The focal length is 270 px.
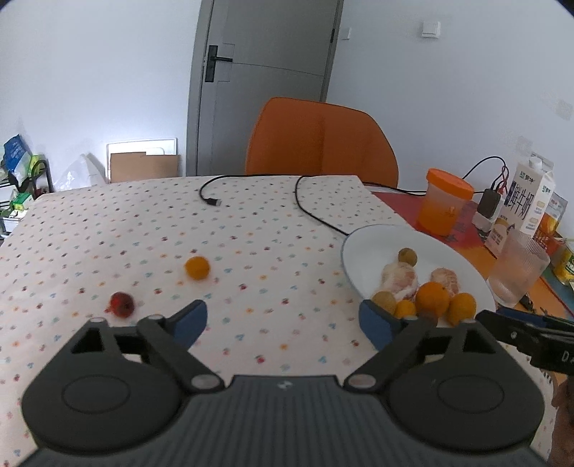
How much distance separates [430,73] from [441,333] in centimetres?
117.7

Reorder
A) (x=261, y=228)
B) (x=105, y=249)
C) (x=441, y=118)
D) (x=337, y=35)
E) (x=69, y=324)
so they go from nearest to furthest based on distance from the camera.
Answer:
(x=69, y=324), (x=105, y=249), (x=261, y=228), (x=441, y=118), (x=337, y=35)

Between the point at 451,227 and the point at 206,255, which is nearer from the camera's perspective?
the point at 206,255

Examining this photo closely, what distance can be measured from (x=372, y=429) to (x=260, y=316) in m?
0.208

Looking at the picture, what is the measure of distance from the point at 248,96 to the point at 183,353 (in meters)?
1.673

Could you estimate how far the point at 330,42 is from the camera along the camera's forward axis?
139.4 cm

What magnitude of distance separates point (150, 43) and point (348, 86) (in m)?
1.207

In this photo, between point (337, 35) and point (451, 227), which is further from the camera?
point (337, 35)

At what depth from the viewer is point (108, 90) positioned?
1.132 meters

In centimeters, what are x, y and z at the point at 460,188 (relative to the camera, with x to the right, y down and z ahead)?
(31.0, -9.1, 39.8)

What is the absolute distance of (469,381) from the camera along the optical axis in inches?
1.98

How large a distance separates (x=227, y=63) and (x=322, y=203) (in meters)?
1.350

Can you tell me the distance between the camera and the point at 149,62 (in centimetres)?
114.4

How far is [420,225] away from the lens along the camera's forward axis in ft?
1.583

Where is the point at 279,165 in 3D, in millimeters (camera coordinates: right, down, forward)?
(-17, -196, 684)

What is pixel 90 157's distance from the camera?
1.300 metres

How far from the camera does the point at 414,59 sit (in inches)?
34.92

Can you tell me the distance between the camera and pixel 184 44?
115.7 centimetres

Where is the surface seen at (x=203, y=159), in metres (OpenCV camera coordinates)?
(-0.523, -0.513, 1.594)

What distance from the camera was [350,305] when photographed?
273mm

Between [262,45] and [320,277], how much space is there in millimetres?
1577

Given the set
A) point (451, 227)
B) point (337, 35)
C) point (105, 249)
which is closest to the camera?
point (105, 249)

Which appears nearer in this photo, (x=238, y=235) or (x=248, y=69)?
(x=238, y=235)
